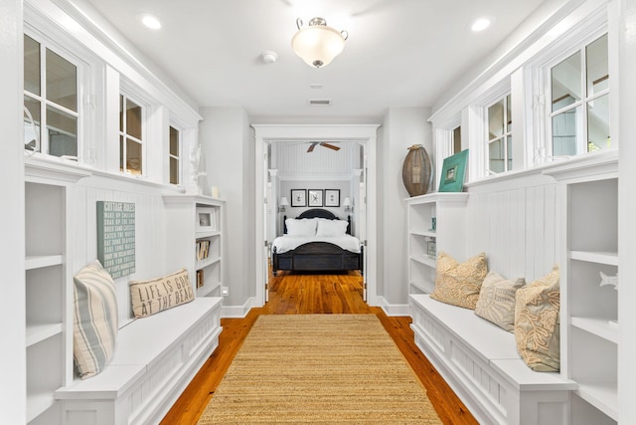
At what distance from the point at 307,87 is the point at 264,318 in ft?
8.16

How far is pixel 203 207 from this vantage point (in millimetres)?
3221

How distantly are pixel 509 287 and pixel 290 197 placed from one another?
6.70 metres

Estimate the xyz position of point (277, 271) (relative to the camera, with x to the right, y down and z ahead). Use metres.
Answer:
(-0.83, 1.21, 6.43)

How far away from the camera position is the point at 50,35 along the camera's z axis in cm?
171

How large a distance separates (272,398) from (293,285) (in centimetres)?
329

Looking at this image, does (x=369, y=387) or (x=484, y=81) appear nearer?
(x=369, y=387)

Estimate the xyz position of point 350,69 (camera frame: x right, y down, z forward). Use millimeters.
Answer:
(280, -1240, 2693)

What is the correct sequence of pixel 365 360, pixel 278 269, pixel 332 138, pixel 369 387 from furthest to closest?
pixel 278 269 → pixel 332 138 → pixel 365 360 → pixel 369 387

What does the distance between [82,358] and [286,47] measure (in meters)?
2.30

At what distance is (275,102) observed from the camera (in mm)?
3438

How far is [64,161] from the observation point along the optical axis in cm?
178

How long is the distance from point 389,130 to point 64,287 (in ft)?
10.6

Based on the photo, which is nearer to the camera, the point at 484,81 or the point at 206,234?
the point at 484,81

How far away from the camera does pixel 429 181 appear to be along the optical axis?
3.45 meters

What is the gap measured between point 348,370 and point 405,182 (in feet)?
6.68

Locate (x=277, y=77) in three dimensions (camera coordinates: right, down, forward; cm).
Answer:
(-37, -123, 283)

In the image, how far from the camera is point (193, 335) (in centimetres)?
226

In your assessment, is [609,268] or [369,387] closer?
[609,268]

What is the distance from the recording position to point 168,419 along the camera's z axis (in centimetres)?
176

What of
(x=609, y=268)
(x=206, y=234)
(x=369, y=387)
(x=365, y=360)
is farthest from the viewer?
(x=206, y=234)

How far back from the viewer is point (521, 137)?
7.03ft

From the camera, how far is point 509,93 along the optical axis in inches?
95.4
